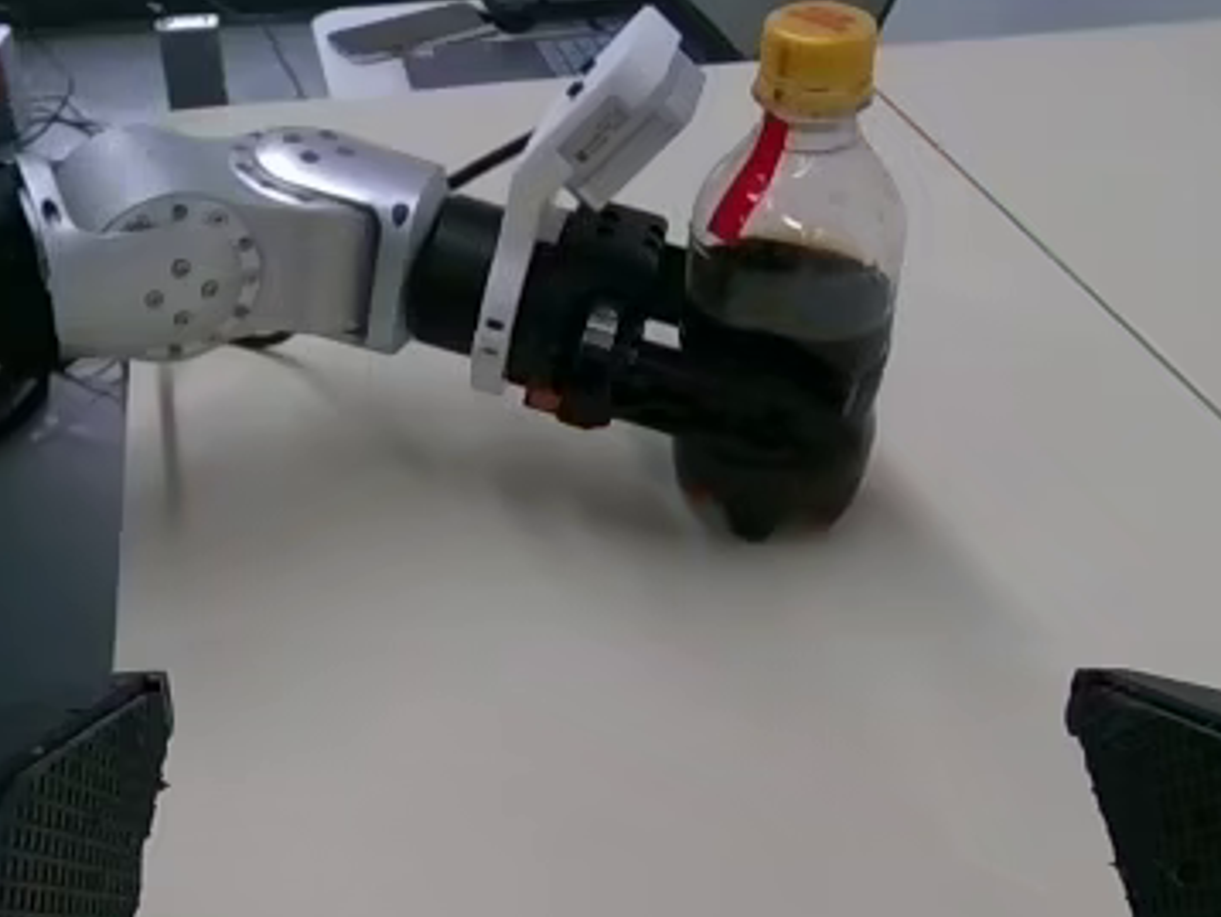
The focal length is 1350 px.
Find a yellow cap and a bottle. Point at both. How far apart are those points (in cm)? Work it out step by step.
Yellow cap: at (816, 49), depth ≈ 35.1 cm
Bottle: at (799, 213), depth ≈ 37.4 cm
Gap across the image ≈ 3.7 cm
Depth gap = 37.4 - 35.1 = 2.3 cm
Distance = sqrt(gap across the image^2 + depth gap^2) = sqrt(3.7^2 + 2.3^2) = 4.4 cm
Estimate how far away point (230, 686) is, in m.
0.39
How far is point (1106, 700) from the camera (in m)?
0.10
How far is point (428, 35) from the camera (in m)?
1.11
